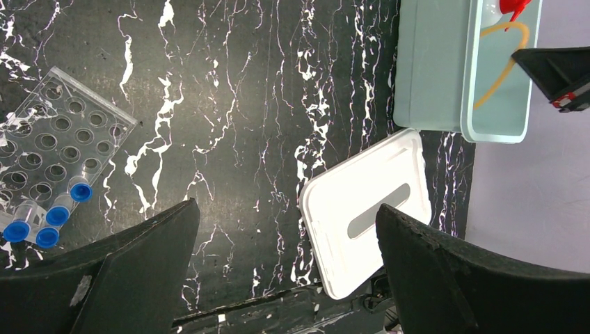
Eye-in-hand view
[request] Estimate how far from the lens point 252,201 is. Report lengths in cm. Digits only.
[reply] 39.7
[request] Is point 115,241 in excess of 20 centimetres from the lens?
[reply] nope
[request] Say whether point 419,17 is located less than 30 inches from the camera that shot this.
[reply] yep
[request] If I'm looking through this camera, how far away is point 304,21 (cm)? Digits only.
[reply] 41.1
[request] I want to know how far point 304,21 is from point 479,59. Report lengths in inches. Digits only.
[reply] 15.1
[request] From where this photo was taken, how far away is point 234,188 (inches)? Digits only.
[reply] 15.0
